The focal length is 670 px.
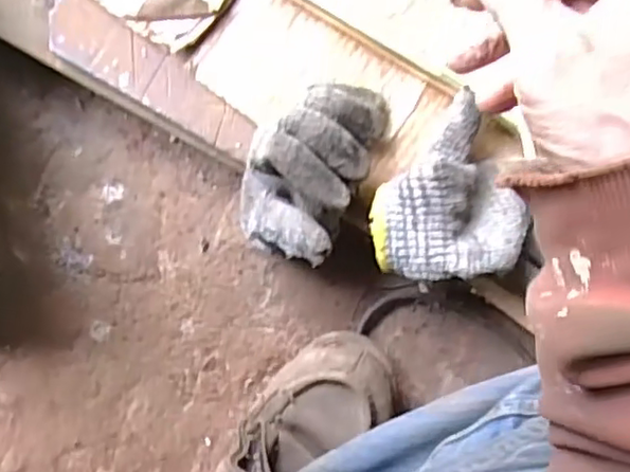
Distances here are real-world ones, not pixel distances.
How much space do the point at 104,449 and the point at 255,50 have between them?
0.332 metres

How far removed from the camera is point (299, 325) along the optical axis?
0.549m

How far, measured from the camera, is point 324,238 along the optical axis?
1.518ft

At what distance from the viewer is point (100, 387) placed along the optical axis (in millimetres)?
523

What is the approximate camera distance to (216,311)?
1.771ft

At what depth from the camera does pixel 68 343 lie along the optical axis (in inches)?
20.50

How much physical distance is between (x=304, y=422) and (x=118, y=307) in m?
0.172

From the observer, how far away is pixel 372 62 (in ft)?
1.736

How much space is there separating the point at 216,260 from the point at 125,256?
0.236 ft

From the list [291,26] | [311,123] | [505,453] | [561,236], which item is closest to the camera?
[561,236]

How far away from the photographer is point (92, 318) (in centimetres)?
52.5

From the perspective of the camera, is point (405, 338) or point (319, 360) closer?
point (319, 360)

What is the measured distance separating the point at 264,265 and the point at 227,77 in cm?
15.1

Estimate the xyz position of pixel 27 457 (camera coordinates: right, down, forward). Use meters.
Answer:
(-0.221, 0.170, 0.508)

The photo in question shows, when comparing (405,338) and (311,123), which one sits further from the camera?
(405,338)

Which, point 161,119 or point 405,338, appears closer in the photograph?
point 161,119

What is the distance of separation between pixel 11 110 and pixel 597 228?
0.449 meters

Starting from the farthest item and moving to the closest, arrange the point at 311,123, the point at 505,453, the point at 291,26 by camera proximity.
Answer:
the point at 291,26, the point at 311,123, the point at 505,453

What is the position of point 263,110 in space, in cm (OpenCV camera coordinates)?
(-4.0, -9.6, 50.9)

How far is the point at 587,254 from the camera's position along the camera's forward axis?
0.764ft

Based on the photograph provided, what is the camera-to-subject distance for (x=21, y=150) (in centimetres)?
51.8

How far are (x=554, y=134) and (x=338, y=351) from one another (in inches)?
12.35

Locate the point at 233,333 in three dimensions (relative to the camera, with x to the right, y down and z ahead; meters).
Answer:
(-0.066, 0.080, 0.544)
